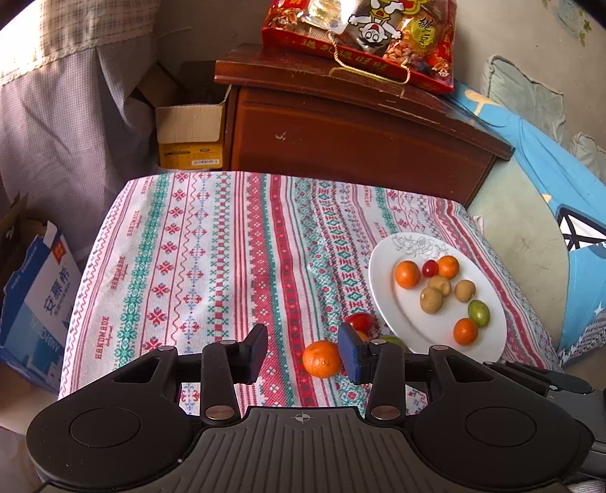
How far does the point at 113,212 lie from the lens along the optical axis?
0.290m

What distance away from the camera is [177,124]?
0.423 metres

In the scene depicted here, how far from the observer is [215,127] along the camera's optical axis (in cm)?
44.1

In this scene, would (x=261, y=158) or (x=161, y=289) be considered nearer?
(x=161, y=289)

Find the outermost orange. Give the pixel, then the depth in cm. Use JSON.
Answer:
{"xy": [322, 358], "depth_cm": 21.1}

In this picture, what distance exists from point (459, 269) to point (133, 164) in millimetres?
563

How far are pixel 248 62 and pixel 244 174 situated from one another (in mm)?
149

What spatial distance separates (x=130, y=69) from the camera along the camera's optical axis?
31.8cm

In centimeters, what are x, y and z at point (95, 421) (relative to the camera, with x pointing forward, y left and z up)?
(4.6, 5.0, -3.8)

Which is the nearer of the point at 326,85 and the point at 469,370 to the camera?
the point at 469,370

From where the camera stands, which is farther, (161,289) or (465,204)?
(465,204)

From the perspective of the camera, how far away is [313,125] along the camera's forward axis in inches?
13.61

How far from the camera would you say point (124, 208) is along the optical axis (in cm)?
29.4

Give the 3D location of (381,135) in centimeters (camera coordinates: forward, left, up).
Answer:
(36.4, -10.9, 17.9)

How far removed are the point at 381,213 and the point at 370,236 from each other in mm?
62

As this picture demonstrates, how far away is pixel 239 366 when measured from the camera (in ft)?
0.327

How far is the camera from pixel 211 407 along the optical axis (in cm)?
6.1

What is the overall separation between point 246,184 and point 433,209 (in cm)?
31.0
